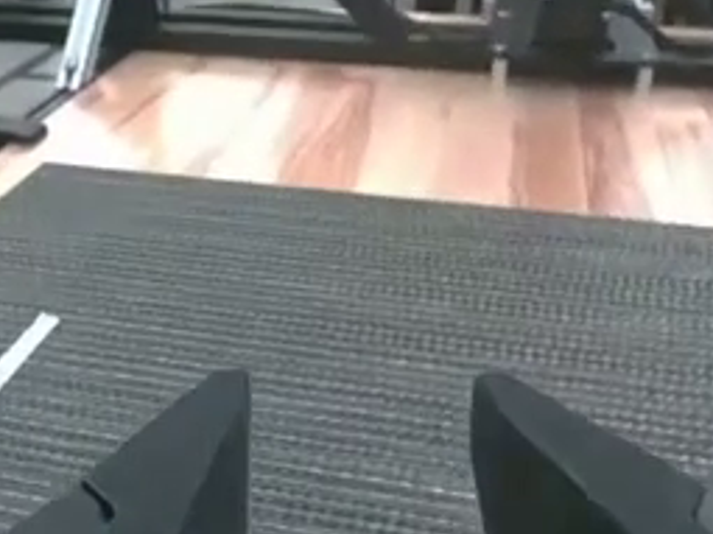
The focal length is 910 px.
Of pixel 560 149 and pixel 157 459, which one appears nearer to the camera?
pixel 157 459

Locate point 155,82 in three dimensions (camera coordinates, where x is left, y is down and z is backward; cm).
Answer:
(16.1, -14.6, -71.1)

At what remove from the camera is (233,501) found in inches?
3.52

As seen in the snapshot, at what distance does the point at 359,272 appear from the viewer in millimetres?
454

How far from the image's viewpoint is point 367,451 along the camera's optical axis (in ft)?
1.108

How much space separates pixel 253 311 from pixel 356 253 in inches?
3.00

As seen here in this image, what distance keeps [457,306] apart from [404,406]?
82 millimetres

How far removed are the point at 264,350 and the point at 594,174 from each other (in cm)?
27.1

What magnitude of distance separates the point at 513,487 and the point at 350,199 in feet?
1.443

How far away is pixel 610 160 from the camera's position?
591mm

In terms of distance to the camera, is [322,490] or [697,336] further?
[697,336]

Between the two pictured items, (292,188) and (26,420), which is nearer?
(26,420)

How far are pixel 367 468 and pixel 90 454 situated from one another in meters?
0.101

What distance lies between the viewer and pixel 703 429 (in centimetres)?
35.9

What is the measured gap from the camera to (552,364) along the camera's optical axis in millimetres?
392

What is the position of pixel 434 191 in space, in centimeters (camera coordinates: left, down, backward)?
(-4.5, -4.4, -54.1)

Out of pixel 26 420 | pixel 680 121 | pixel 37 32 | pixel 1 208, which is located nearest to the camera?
pixel 26 420

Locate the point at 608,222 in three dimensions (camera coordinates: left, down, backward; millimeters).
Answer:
(-137, -25, -513)

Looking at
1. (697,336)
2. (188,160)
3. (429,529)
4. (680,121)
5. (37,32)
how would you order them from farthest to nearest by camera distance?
(37,32), (680,121), (188,160), (697,336), (429,529)

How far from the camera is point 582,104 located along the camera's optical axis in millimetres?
682

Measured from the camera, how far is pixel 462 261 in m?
0.469

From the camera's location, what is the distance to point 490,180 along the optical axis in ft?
1.836

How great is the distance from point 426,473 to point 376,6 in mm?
511
